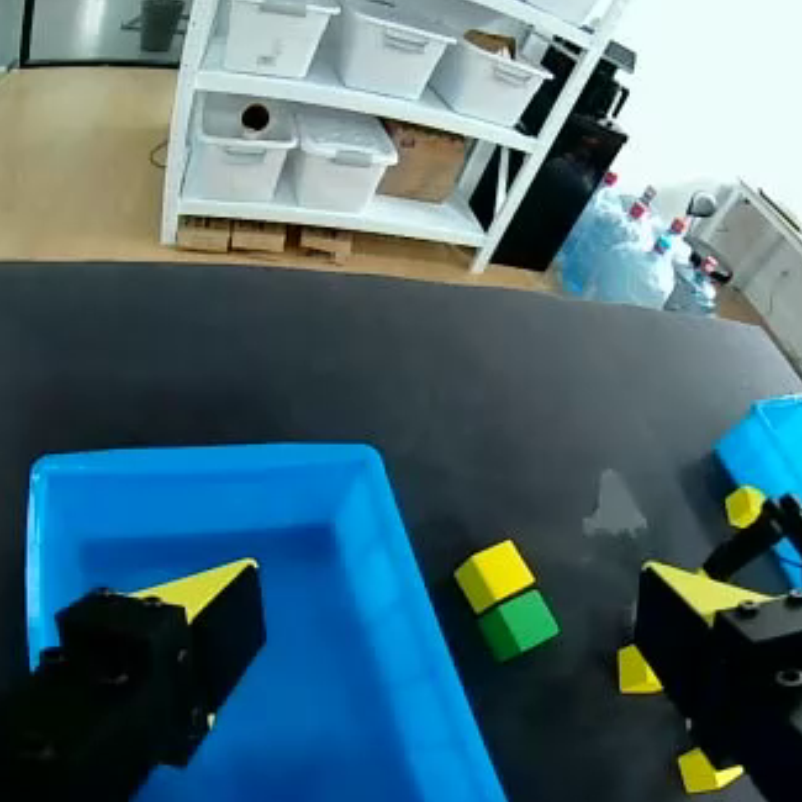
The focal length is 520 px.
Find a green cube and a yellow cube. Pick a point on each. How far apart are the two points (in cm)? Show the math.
Green cube: at (519, 623), depth ≈ 26.6 cm
Yellow cube: at (492, 573), depth ≈ 28.0 cm
Offset in the image plane ≈ 3.0 cm
Depth offset = 28.0 - 26.6 = 1.4 cm
Distance = sqrt(offset in the image plane^2 + depth offset^2) = sqrt(3.0^2 + 1.4^2) = 3.3 cm
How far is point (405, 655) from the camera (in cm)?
22.0
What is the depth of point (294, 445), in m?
0.244
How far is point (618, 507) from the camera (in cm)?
39.4
